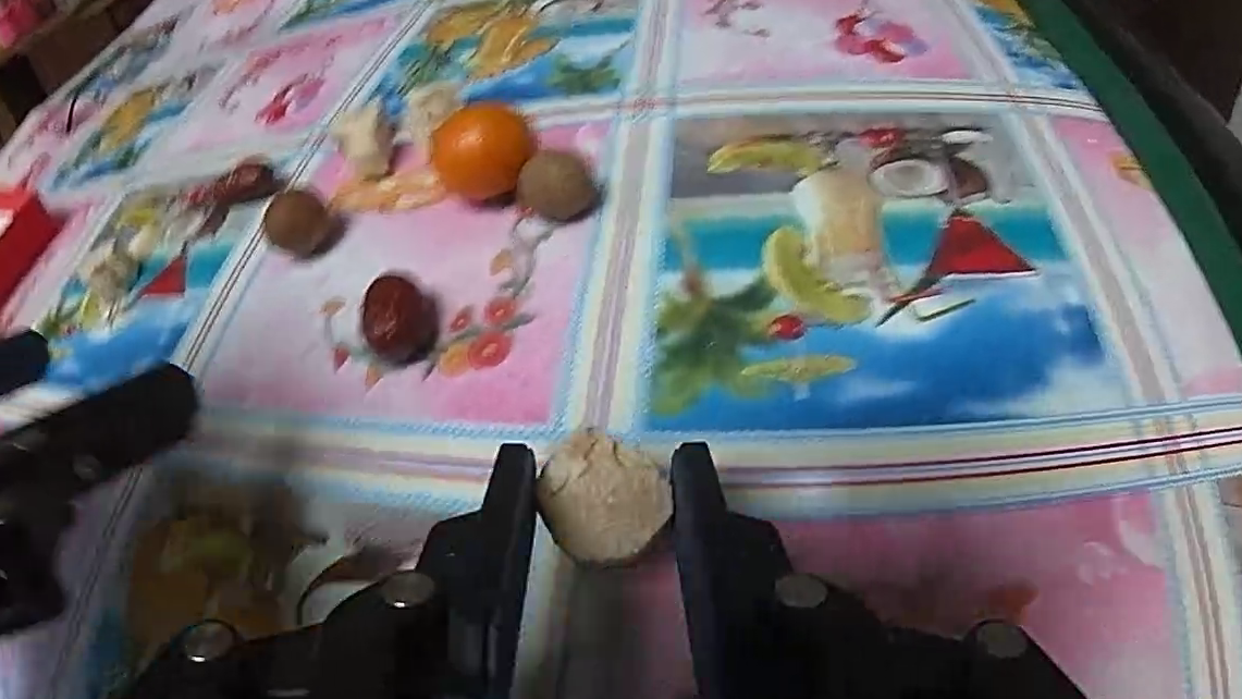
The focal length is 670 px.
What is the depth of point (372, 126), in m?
0.241
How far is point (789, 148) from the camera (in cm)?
21.4
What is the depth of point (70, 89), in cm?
47.9
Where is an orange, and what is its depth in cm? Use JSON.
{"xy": [481, 147], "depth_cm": 20.2}
